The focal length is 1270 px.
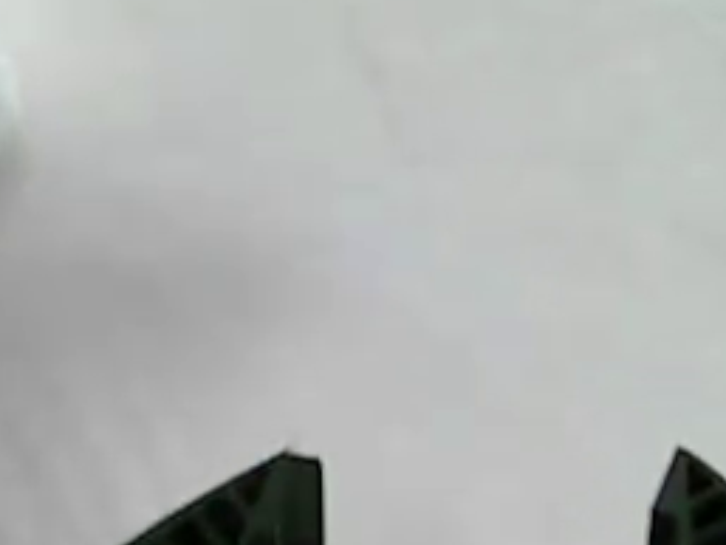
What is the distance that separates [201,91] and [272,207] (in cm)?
1.9

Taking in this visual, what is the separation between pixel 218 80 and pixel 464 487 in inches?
2.73

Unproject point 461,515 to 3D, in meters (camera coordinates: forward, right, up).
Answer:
(0.191, 0.015, -0.037)

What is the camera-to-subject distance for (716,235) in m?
0.18

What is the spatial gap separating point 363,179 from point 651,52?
0.04 meters

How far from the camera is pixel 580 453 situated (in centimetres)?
18.6

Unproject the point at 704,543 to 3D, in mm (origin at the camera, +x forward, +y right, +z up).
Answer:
(108, 29, -23)

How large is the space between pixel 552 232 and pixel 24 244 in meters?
0.08

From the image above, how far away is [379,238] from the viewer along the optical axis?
7.12 inches

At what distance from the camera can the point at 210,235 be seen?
0.601 ft

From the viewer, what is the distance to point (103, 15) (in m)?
0.18

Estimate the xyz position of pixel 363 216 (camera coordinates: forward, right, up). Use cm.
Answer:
(18.0, 0.0, 0.8)

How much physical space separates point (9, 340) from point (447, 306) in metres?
0.07

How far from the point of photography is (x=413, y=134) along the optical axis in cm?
17.7

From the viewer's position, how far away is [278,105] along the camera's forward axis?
0.18 metres

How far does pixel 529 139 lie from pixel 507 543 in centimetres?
6.1

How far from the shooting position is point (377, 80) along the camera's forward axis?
0.17 m

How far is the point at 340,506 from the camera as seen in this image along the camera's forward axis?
0.631 ft
